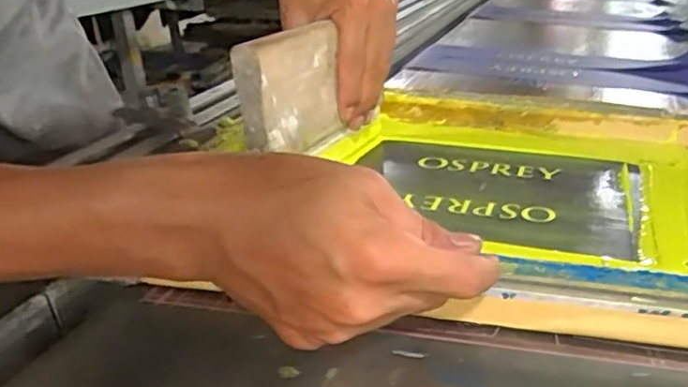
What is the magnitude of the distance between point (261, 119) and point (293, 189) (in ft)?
0.571

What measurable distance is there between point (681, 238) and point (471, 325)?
190 millimetres

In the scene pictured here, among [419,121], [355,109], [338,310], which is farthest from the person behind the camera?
[419,121]

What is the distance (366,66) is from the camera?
53.6 cm

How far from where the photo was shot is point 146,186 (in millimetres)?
302

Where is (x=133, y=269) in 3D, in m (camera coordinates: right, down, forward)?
(-0.091, 0.036, 0.313)

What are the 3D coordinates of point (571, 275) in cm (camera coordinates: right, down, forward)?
(12.7, 4.5, 33.6)

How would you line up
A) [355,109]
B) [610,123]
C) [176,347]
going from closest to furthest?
[176,347], [355,109], [610,123]

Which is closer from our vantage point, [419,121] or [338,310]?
[338,310]

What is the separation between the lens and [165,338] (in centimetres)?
37.1

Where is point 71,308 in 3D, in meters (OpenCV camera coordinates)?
(-0.162, 0.074, 0.436)

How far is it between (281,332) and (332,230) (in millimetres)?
64

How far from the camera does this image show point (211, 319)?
38.7 centimetres

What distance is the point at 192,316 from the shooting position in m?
0.390

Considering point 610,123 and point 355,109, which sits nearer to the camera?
point 355,109

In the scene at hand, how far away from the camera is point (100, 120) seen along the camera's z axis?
61.5 cm

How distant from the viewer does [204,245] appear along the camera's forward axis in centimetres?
29.8

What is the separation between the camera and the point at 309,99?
1.663 feet

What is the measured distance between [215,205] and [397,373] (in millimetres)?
120

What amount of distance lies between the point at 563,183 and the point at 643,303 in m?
0.241

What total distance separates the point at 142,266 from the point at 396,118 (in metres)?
0.412

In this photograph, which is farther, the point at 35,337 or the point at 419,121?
the point at 419,121

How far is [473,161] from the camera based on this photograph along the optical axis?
0.576 metres
